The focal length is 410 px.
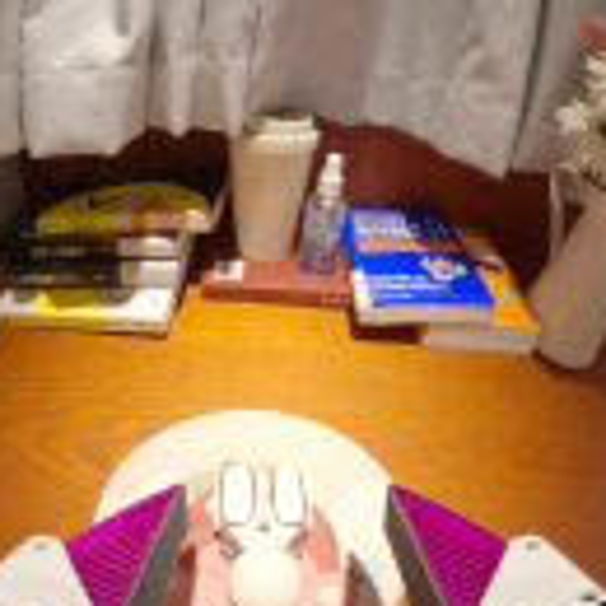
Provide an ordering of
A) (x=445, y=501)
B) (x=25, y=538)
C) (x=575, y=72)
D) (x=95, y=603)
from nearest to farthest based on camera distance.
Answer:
1. (x=95, y=603)
2. (x=25, y=538)
3. (x=445, y=501)
4. (x=575, y=72)

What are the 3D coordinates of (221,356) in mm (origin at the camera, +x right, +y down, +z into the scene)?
(-77, 50, 378)

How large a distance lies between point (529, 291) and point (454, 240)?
4.61 inches

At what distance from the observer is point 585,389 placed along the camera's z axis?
395 mm

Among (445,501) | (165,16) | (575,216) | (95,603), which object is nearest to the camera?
(95,603)

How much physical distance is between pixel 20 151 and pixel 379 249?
521mm

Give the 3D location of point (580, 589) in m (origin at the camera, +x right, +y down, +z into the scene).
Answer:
(0.070, 0.067, 0.061)

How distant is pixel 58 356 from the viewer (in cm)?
34.8

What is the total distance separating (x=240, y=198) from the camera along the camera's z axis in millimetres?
416

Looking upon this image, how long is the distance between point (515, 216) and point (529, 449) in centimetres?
37.1

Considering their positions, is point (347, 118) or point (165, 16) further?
point (347, 118)

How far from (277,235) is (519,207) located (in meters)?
0.381

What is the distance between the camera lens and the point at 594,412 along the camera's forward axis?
36.7 centimetres

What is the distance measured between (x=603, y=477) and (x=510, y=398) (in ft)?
0.473

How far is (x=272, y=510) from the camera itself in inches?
9.12

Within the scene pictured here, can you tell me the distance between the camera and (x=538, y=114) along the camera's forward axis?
1.165 feet

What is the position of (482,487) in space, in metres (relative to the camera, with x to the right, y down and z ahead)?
(0.153, 0.151, 0.293)

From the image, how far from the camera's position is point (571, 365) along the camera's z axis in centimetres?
41.0

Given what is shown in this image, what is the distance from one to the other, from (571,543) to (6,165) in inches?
31.23

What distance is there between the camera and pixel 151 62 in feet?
0.851

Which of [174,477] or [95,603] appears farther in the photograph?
[174,477]

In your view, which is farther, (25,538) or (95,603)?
(25,538)

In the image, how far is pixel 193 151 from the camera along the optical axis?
49.0 centimetres
